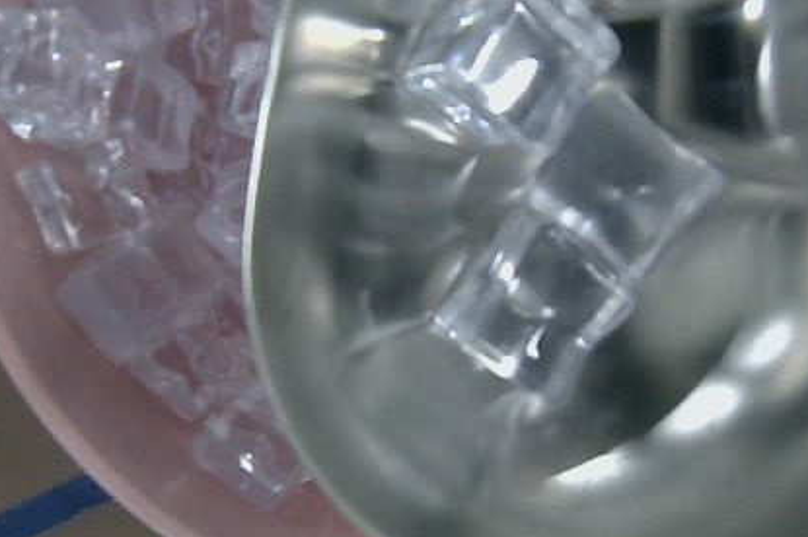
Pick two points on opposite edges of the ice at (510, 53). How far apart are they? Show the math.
True span ≈ 2.5 cm
Opposite edges: (448, 3), (577, 107)
Apparent span = sqrt((577 - 448)^2 + (107 - 3)^2) = 166 px
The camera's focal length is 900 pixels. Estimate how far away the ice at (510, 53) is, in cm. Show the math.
Distance from the camera = focal length * true span / apparent span = 900 * 2.5 / 166 = 13.6 cm
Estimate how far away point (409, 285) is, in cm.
13.0
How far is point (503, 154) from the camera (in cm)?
13.8
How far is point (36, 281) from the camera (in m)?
0.176
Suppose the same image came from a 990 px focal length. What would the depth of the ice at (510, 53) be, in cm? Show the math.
Distance from the camera = focal length * true span / apparent span = 990 * 2.5 / 166 = 14.9 cm
